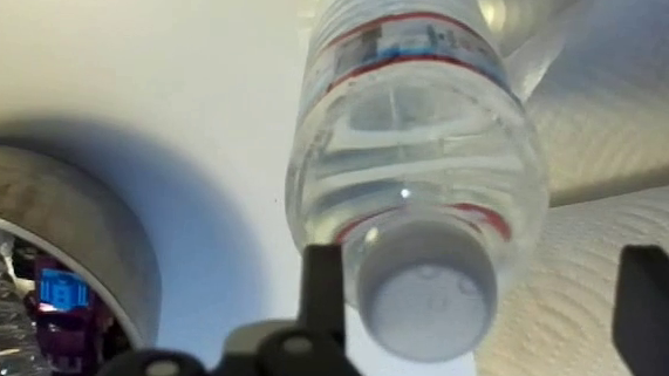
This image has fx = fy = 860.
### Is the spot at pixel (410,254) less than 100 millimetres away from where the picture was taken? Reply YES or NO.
NO

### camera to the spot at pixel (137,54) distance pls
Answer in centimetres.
Depth: 34.9 centimetres.

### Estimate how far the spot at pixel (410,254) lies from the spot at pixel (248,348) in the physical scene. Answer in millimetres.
Estimated: 52 millimetres.

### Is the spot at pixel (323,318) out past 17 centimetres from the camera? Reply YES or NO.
NO

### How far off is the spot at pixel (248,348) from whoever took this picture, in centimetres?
Somewhere near 13.0 centimetres.

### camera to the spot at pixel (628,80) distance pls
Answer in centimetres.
Approximately 34.4 centimetres.

